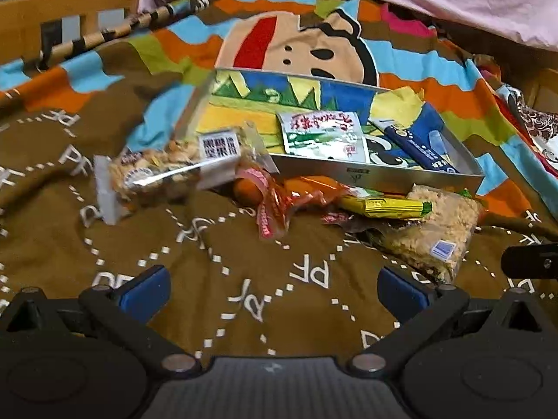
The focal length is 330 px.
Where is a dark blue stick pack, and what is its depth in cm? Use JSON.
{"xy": [421, 148], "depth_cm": 40.5}
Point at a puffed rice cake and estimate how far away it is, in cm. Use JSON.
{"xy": [434, 231], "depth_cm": 24.2}
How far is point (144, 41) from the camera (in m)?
0.441
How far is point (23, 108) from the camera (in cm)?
24.8
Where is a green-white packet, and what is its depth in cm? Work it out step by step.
Pixel: (322, 137)
Edge pixels: (282, 137), (364, 137)
Size in the image = 364 − 282 = 82 px
True size ≈ 9.9 cm
Depth = focal length × true size / size in the image = 330 × 9.9 / 82 = 39.8 cm
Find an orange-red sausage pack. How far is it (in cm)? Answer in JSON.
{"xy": [284, 196], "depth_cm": 25.7}
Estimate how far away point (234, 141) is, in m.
0.268
